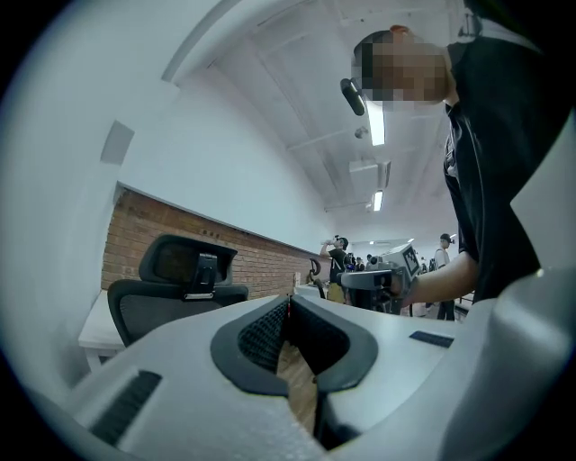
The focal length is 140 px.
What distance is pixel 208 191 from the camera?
105.0 centimetres

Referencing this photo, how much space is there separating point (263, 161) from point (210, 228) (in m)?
1.14

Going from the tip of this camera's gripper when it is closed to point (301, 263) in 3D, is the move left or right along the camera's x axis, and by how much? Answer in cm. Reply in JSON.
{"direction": "right", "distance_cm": 24.9}

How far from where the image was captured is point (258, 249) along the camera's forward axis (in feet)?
5.52

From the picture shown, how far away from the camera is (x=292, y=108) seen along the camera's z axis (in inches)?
62.00

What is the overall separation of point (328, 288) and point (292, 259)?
81.2 cm

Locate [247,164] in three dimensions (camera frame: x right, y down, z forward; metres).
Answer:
(-0.492, -0.752, 1.461)

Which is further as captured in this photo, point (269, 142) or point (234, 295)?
point (269, 142)

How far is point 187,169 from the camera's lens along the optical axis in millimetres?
878

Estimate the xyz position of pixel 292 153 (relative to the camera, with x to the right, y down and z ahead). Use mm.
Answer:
(57, -1499, 2500)

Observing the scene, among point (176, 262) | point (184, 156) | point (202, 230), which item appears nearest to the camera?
point (176, 262)

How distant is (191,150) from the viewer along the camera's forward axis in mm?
889

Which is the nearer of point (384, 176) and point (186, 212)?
point (186, 212)

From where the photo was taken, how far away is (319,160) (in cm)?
263.9

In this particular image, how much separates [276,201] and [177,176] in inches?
51.75

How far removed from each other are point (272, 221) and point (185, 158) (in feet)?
4.03

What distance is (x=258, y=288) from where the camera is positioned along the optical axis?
1603mm

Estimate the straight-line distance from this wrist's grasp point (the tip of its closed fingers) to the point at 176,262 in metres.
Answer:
0.41

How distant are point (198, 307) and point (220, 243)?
0.95 meters

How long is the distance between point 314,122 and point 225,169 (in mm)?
1809

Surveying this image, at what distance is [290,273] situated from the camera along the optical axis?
2.26 m

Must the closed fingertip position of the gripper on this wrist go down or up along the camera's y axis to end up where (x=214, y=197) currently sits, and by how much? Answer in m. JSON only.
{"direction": "up", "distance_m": 0.329}

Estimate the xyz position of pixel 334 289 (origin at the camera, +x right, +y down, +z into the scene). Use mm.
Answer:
(759, 1027, 2104)

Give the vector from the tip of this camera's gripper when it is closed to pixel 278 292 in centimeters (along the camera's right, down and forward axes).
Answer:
(-17.0, 91.7, 183.5)

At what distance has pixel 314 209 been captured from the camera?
3312 millimetres

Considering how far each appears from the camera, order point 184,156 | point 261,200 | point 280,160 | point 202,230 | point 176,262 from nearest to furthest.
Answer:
1. point 176,262
2. point 184,156
3. point 202,230
4. point 261,200
5. point 280,160

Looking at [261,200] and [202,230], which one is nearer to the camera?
[202,230]
